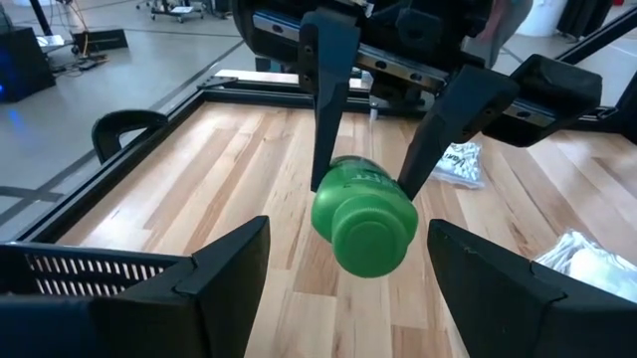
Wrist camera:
<question>Consider two claims. First: the white packet near (578, 258) is farther from the lens than the green bottle near (363, 210). Second: the green bottle near (363, 210) is farther from the lens than the white packet near (578, 258). Which one is wrong, the second claim or the first claim?
A) the first claim
B) the second claim</question>
<answer>B</answer>
<question>To pass between the green bottle near (363, 210) and the white packet near (578, 258) without going around either, which side of the white packet near (578, 258) should the fingers skim past, right or left?
A) left
B) right</question>
<answer>A</answer>
<question>In the camera image, does the white packet near (578, 258) fail to be on the gripper's left?
A) no
B) yes</question>
<answer>B</answer>
<question>In a camera frame with z pointing forward, is the z-offset from the green bottle near (363, 210) to the white packet near (578, 258) positive or negative?
A) negative
B) positive</question>
<answer>B</answer>
